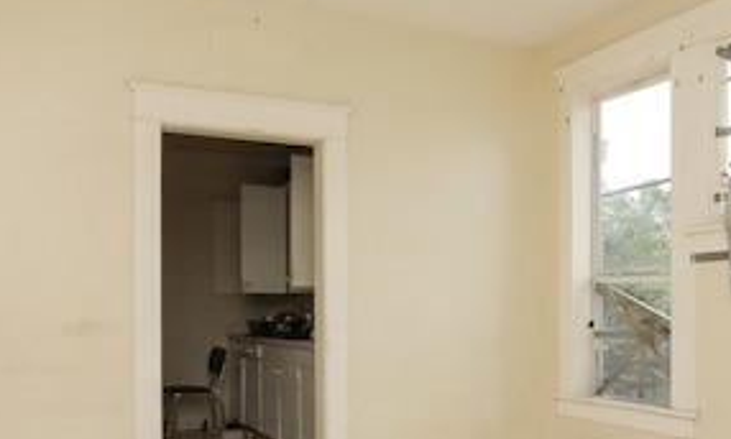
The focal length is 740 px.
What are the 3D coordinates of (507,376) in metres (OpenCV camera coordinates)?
(0.87, 0.97, 4.44)

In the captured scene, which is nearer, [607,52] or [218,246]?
[607,52]

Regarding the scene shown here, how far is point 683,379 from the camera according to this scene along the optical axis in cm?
349

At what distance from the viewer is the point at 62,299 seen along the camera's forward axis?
347cm

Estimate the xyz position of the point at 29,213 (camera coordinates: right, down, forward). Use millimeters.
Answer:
(-1534, -16, 3459)

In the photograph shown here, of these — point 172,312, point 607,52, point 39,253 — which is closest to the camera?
point 39,253

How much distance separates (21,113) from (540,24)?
2755 millimetres

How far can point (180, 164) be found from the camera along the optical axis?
7004mm

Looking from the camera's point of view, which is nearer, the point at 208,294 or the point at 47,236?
the point at 47,236

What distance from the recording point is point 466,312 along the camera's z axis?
438 cm

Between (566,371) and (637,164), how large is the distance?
125 cm

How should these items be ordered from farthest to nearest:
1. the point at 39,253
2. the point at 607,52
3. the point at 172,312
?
1. the point at 172,312
2. the point at 607,52
3. the point at 39,253

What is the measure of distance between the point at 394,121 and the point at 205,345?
3.58m

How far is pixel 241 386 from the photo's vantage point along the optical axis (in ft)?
21.1

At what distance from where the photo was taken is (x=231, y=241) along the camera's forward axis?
276 inches

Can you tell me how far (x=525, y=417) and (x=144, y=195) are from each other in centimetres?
258

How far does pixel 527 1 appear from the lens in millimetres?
3982

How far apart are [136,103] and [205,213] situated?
348cm

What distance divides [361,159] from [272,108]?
0.57m

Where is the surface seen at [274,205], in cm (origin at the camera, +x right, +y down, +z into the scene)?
(-76, -10, 631)

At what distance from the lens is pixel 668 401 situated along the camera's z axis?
12.1ft

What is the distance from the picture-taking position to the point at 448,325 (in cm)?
432

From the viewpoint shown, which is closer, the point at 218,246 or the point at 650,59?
the point at 650,59
